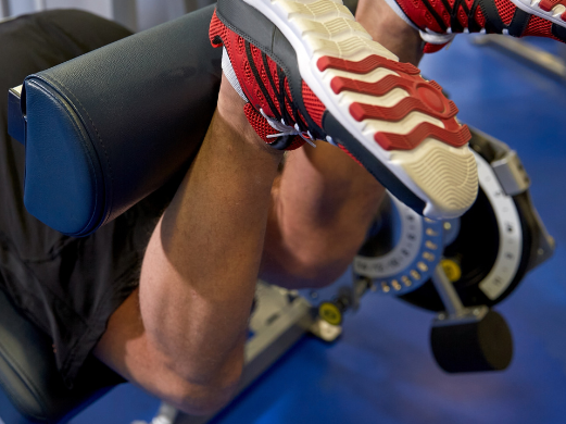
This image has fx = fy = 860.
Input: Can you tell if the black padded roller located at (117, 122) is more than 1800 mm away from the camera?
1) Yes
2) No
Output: 2
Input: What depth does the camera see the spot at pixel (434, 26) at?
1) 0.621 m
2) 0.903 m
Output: 2
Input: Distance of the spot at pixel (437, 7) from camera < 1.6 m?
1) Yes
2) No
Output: 1
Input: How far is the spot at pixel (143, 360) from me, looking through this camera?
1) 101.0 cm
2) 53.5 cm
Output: 1
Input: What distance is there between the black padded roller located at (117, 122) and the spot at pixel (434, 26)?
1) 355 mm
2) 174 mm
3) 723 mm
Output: 1
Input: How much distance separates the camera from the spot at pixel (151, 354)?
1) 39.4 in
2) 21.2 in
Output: 1
